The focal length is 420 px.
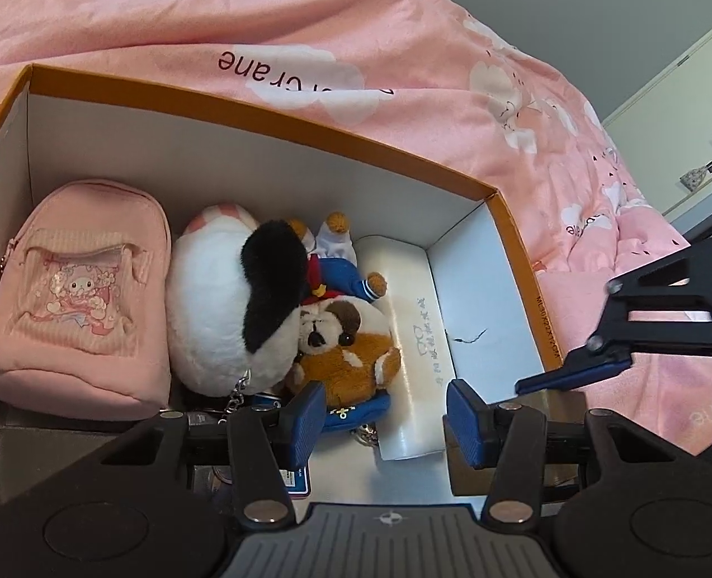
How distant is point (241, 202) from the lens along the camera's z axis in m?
0.234

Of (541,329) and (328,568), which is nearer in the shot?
(328,568)

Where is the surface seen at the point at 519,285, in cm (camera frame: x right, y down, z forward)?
(10.3, -0.2, 25.0)

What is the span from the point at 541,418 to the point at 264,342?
0.117 meters

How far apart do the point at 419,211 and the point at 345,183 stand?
62 mm

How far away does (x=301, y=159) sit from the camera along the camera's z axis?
213mm

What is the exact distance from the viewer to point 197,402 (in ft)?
0.627

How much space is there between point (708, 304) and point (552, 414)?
0.277 ft

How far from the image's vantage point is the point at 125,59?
0.244 m

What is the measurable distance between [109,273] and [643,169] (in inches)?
98.27

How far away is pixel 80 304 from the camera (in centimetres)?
15.1

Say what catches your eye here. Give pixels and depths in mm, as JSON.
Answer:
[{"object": "orange-rimmed box", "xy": [254, 115], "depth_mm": 182}]

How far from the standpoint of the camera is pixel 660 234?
0.551 metres

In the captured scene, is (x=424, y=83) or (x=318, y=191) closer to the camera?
(x=318, y=191)

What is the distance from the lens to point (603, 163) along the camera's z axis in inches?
34.10

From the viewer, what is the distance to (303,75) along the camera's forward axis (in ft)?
1.134

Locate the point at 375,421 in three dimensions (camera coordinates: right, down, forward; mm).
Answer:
(11, 83, 252)

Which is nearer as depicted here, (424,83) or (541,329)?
(541,329)
